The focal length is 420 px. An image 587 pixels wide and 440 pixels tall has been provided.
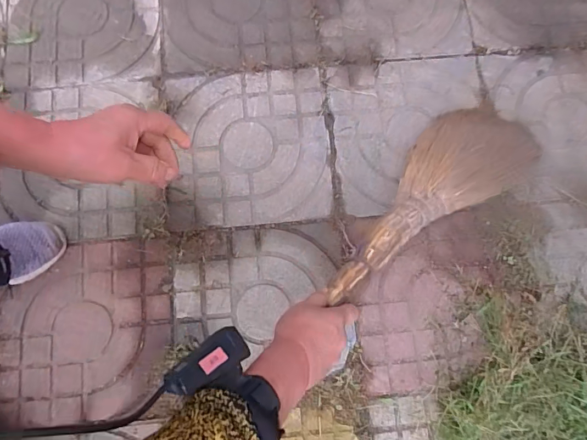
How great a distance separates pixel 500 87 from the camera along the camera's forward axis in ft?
2.586

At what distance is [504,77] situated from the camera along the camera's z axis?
2.597ft

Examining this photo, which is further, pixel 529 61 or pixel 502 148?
pixel 529 61

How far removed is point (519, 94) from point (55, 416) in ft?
3.192

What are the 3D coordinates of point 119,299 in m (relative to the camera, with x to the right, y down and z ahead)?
(-0.292, 0.134, 0.705)

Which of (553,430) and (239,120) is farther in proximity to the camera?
(239,120)

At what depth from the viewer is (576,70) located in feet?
2.606

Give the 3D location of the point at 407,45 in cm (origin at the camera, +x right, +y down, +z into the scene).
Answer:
(21.6, -33.3, 79.8)

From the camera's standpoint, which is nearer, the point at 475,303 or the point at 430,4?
the point at 475,303

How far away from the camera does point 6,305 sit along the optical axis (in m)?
0.696

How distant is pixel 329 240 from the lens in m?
0.723

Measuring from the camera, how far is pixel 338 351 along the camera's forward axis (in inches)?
17.73

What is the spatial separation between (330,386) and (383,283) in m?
0.189

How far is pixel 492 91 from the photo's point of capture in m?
0.787

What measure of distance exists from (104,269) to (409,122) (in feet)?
1.966

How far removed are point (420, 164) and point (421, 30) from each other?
30.5 centimetres

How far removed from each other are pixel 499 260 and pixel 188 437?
621 mm

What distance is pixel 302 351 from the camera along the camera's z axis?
0.405 meters

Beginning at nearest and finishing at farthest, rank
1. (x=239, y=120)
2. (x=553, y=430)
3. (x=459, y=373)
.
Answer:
(x=553, y=430) → (x=459, y=373) → (x=239, y=120)

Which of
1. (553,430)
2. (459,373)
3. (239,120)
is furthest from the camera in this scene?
(239,120)

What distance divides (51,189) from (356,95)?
22.55 inches

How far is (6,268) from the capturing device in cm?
66.5

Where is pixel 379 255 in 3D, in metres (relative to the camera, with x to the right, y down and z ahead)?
(0.113, 0.047, 0.551)
